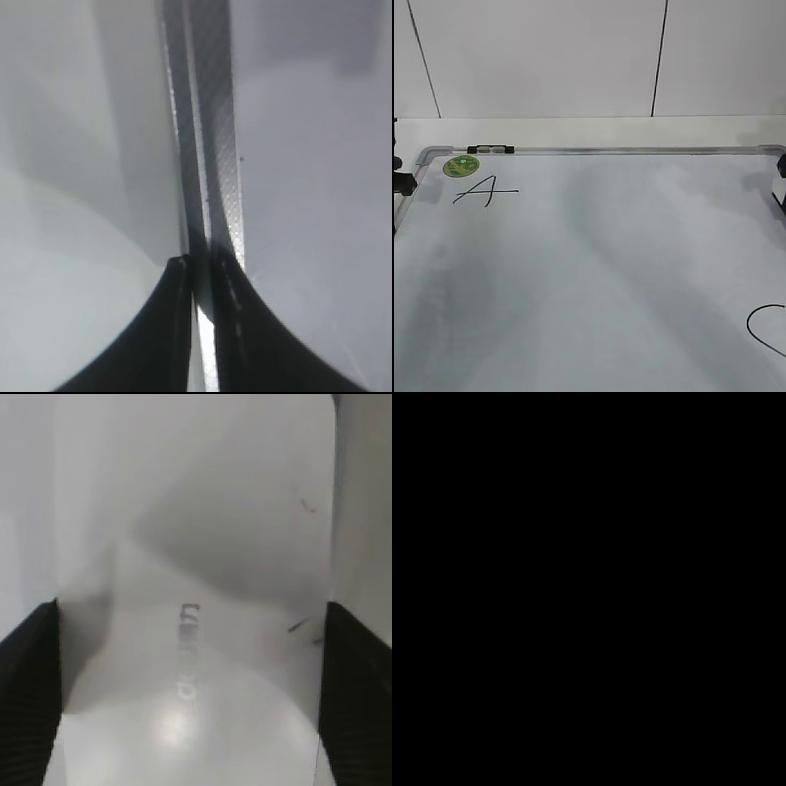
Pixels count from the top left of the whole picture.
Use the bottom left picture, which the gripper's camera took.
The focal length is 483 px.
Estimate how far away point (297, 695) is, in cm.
11.3
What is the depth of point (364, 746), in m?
0.086
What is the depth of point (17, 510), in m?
0.155
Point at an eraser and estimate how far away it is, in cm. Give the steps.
Pixel: (193, 559)
Opposite edges: (57, 567), (329, 567)
Size in the image = 329 - 57 = 272 px
Real size ~ 6.0 cm
Distance = focal length * real size / size in the image = 483 * 6.0 / 272 = 10.7 cm
